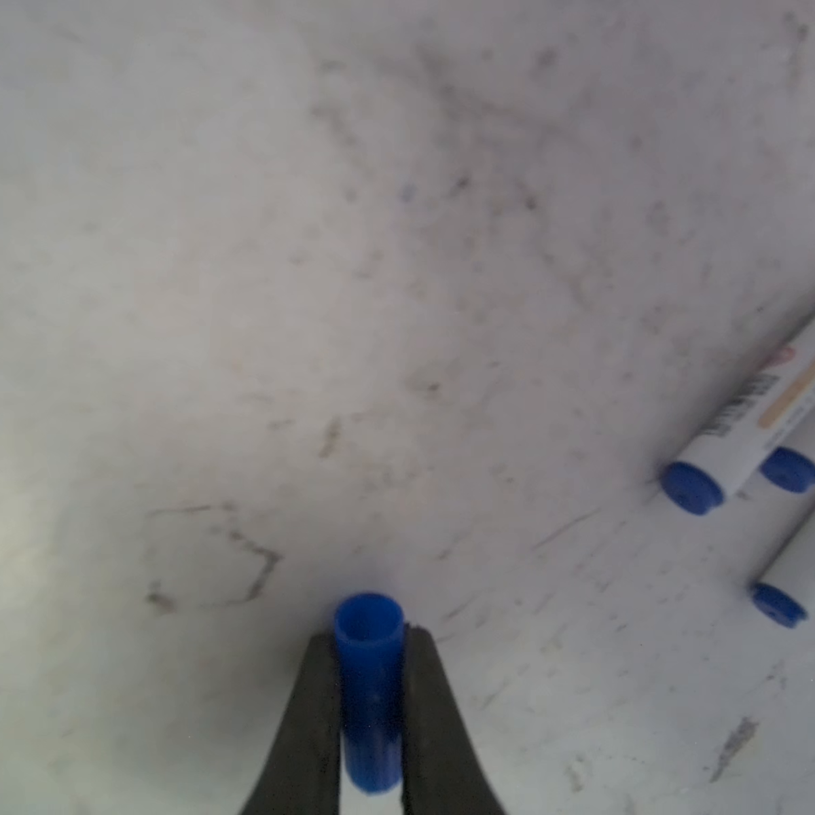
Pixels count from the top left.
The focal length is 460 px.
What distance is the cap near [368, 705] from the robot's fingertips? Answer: About 11 mm from the cap near [368, 705].
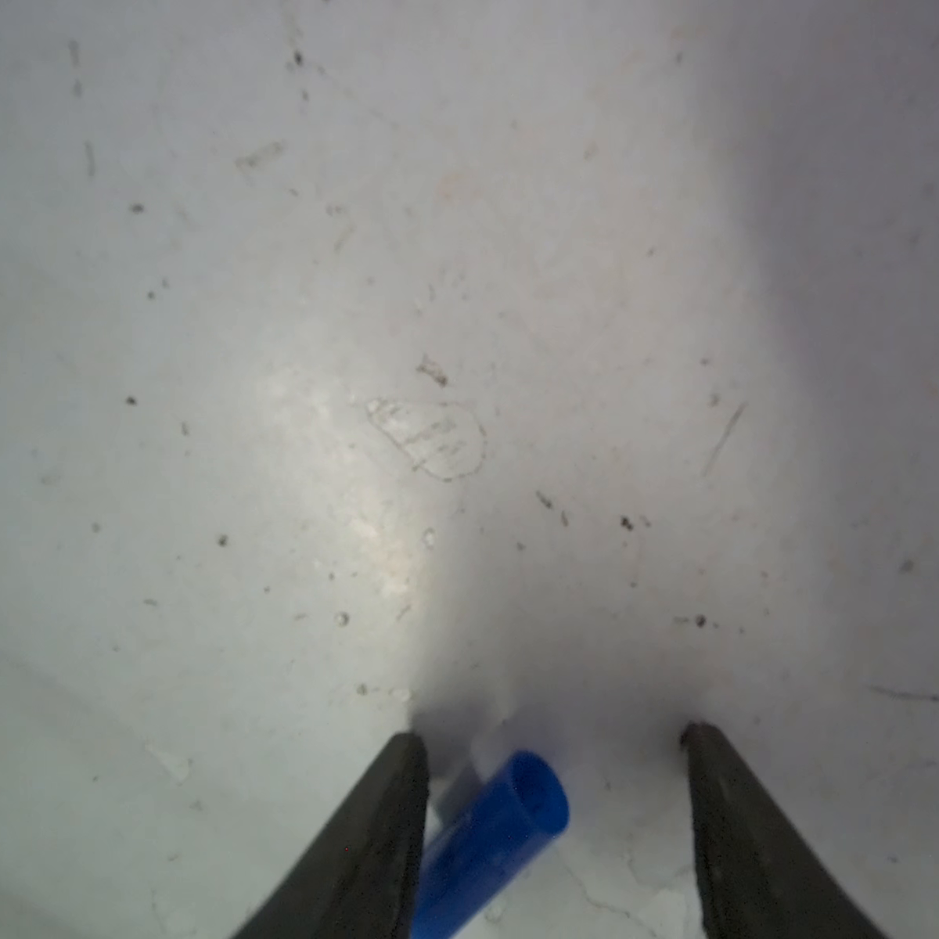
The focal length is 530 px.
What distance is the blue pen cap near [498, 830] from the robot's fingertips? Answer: About 13 mm from the blue pen cap near [498, 830].
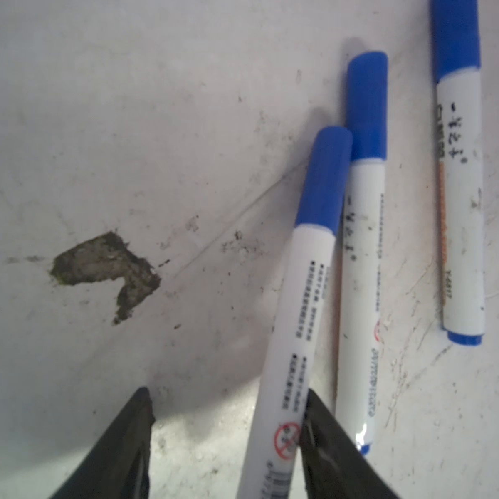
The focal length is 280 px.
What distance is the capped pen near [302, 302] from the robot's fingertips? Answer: About 43 mm from the capped pen near [302, 302].
